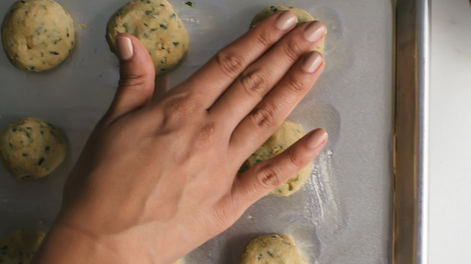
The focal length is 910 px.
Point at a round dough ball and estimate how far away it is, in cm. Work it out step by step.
Position in the image: (151, 30)
Edge pixels: (118, 9), (185, 52)
Apparent size = sqrt((185 - 118)**2 + (52 - 9)**2) = 80 px
Real size ~ 4.4 cm
Depth = focal length * real size / apparent size = 910 * 4.4 / 80 = 50.1 cm
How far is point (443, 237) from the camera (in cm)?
53.0
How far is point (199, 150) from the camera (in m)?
0.462
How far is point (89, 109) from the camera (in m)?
0.519
